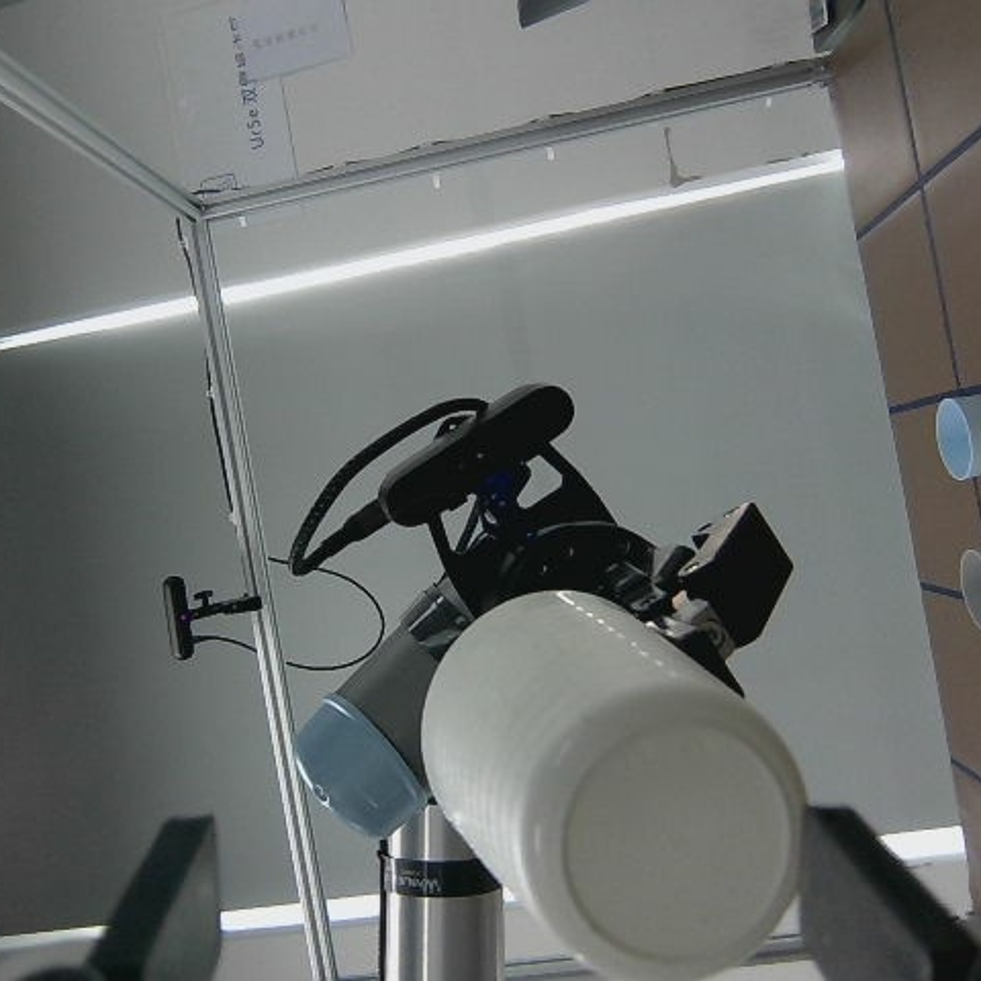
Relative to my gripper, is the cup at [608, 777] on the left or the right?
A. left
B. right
B
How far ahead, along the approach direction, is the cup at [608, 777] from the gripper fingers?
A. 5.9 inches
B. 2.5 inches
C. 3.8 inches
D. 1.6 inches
B
